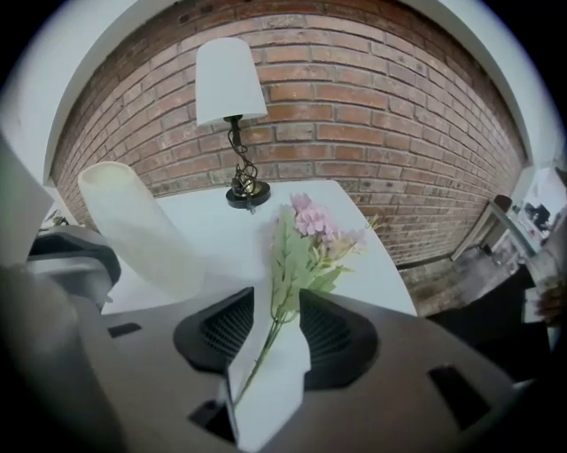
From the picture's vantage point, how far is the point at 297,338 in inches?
5.07

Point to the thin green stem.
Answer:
[267,341]

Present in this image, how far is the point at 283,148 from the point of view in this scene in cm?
37.3

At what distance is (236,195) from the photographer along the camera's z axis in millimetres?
354

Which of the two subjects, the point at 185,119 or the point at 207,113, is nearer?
the point at 207,113

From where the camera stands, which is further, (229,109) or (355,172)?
(355,172)

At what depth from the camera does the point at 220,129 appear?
33.3 centimetres

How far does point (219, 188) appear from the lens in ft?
1.520

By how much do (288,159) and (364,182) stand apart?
290mm

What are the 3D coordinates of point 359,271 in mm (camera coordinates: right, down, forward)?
(127, 70, 184)

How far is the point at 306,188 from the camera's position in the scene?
1.292 ft

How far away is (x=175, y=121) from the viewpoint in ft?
0.985

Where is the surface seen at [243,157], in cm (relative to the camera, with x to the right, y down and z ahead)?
(-8.5, -17.1, 30.3)

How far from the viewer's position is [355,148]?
13.94 inches

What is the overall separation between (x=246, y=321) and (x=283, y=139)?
1.401ft

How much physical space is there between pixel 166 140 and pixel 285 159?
16.64 inches

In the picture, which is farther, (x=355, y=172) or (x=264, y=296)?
(x=355, y=172)

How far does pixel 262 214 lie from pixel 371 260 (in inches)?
9.57
